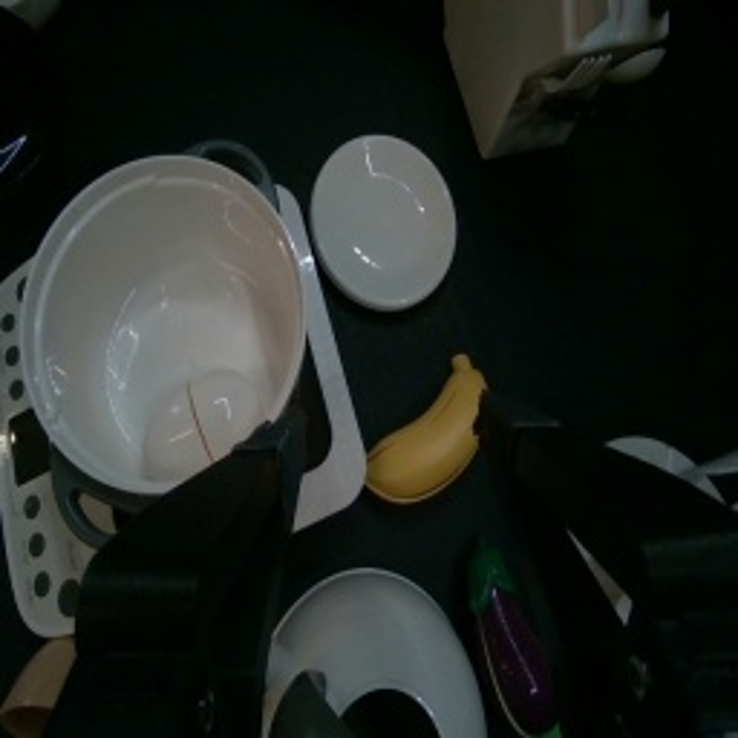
Input: Tell me the distance from the viewpoint to the aubergine at (514, 650).
Output: ~23.3 centimeters
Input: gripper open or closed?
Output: Open
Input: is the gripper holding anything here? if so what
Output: It doesn't appear to be holding anything, though one fingertip is right by the banana and may be touching it.
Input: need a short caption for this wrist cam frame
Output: A dark gripper reaches over a black table with a white pot, white dishes, a toy banana and a toy eggplant.
Input: Does the small white plate at (384, 217) appear closer to the camera than the yellow banana at (433, 442) in this picture? True or false?
Output: False
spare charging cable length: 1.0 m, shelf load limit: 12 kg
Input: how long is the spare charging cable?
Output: The spare charging cable is 1.0 m long.
